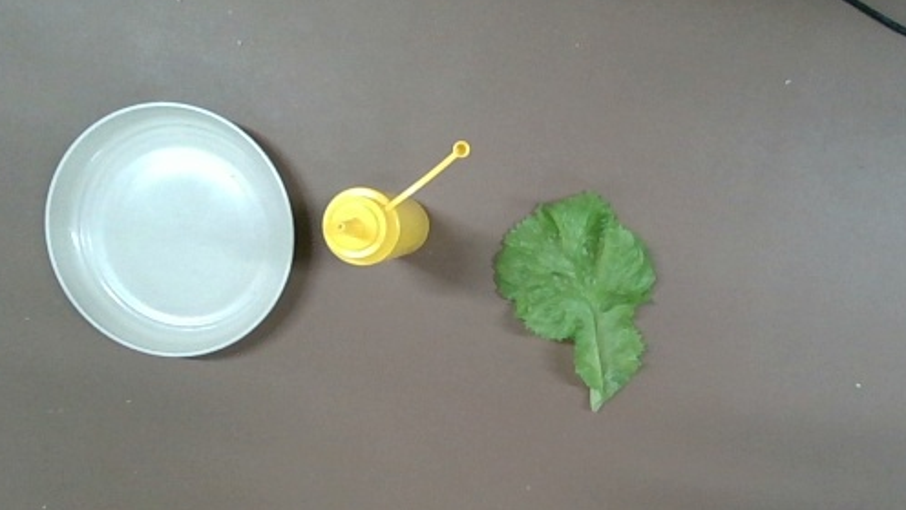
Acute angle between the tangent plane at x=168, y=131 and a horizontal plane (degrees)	23°
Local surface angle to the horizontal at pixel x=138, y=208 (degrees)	2°
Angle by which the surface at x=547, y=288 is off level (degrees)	13°
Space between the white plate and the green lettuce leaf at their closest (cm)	16 centimetres
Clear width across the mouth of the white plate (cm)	19 centimetres
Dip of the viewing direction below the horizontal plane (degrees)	83°
